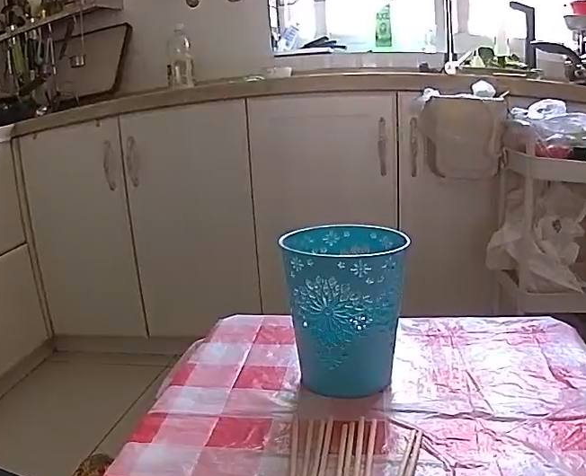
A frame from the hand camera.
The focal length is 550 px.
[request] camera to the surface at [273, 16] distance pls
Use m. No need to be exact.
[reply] 1.85 m
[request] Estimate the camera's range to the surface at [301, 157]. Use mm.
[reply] 1397 mm
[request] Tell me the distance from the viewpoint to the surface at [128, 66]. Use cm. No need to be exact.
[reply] 196 cm
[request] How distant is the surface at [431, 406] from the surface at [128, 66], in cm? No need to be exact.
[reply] 182 cm
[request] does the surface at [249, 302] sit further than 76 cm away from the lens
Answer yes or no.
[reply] Yes
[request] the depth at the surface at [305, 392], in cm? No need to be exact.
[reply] 58 cm
